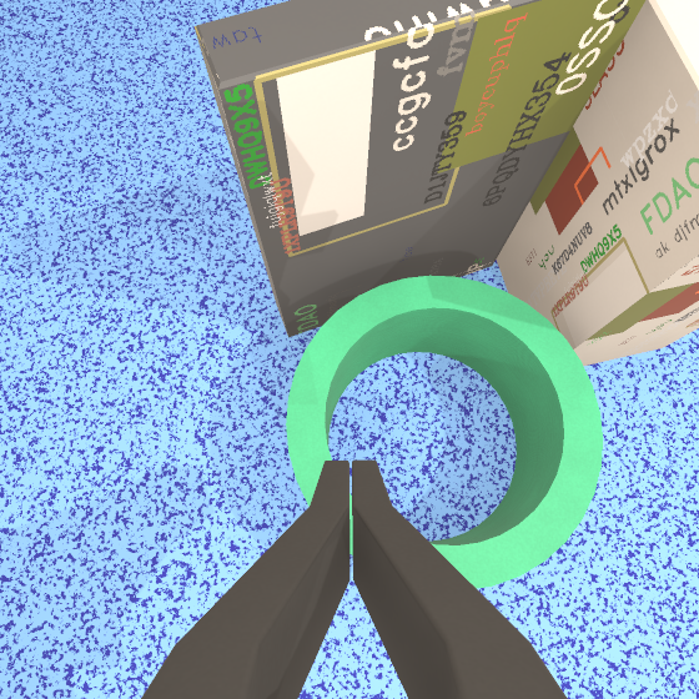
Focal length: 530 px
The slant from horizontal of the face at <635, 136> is 90°.
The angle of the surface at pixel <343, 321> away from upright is 90°.
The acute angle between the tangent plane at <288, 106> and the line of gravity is 0°.
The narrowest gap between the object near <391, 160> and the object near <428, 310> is 1.1 centimeters.
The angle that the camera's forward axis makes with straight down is 19°.
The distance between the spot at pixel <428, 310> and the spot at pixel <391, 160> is 5.9 centimeters.
